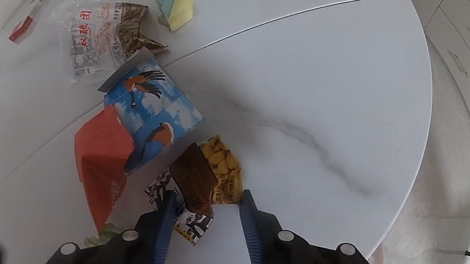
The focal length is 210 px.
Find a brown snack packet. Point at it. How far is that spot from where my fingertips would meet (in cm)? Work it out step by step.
Where the fingertips would meet: at (209, 203), depth ≈ 12.9 cm
Brown snack packet: at (225, 166), depth ≈ 12.0 cm
Forward = object depth − fingertip depth = 12.0 − 12.9 = -0.9 cm
Right of the fingertips ≈ 0.9 cm
Down from the fingertips ≈ -2.4 cm
Total distance = √(forward² + right² + down²) = √((-0.9)² + 0.9² + (-2.4)²) = 2.7 cm
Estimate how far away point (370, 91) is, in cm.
12.2
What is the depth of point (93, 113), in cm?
17.1
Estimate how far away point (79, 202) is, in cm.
15.5
